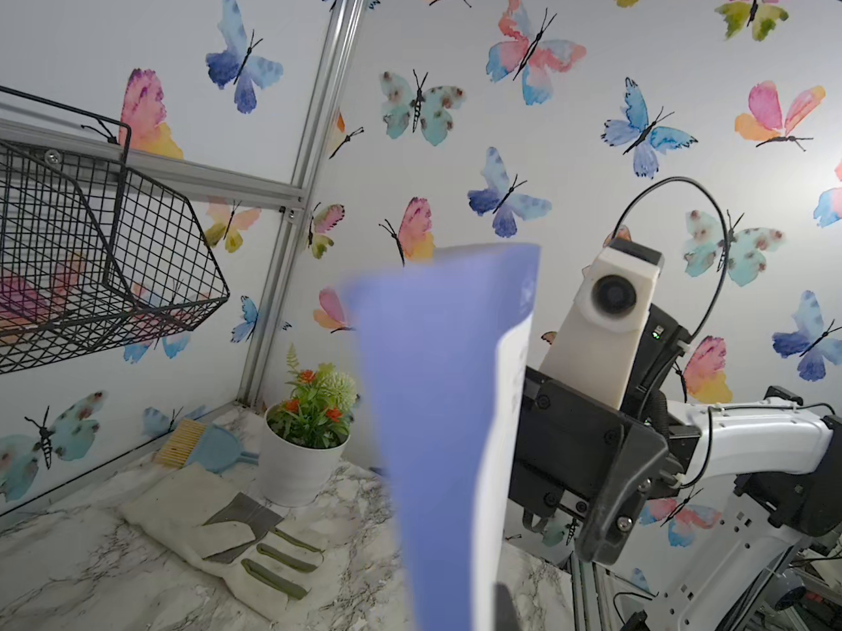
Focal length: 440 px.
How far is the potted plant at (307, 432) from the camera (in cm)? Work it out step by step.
True size ≈ 12.4 cm
Edge pixels: (266, 418), (344, 445)
Apparent size = √((344 - 266)² + (445 - 418)²) = 83 px
Distance from the camera = focal length × true size / apparent size = 440 × 12.4 / 83 = 65.7 cm
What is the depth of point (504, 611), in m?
0.084
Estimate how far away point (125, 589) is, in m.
0.481
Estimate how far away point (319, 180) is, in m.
0.797
